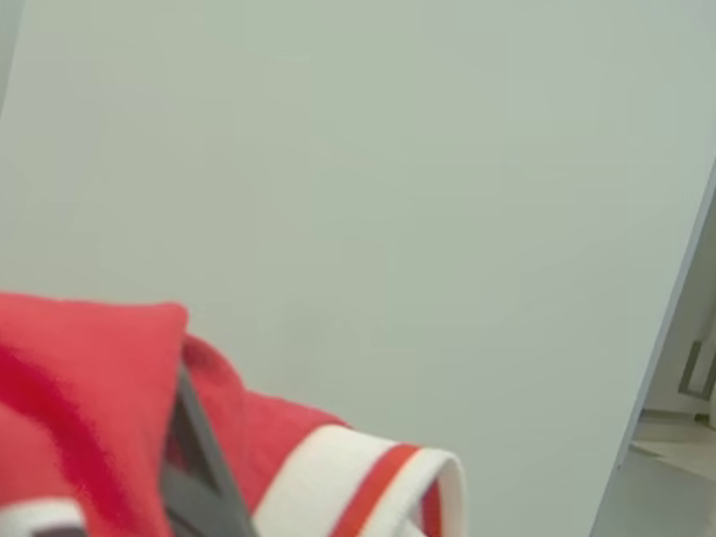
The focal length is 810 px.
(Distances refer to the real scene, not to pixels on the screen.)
- For the log: distance between the point at (284, 0) and the point at (181, 12)?
- Estimated: 101 millimeters.
- For the log: distance between the point at (242, 165) and the point at (608, 301)?
- Estimated: 651 millimeters.
- For the log: distance between the point at (294, 150) and the point at (367, 73)?
- Estimated: 101 millimeters.
- For the point at (181, 12) and the point at (367, 73), which is farther from the camera?
- Farther: the point at (367, 73)
- How do the point at (660, 59) and the point at (294, 150) compare, which is closer to the camera?
- Pretty sure it's the point at (294, 150).
- Depth to the point at (608, 301), please.
- The camera is 1169 millimeters from the point at (608, 301).
- How far back from the lens is the point at (242, 165)?
- About 670 millimeters from the camera.
- How far away does the point at (284, 0) sit from the point where this was shot?
- Roughly 662 millimeters.
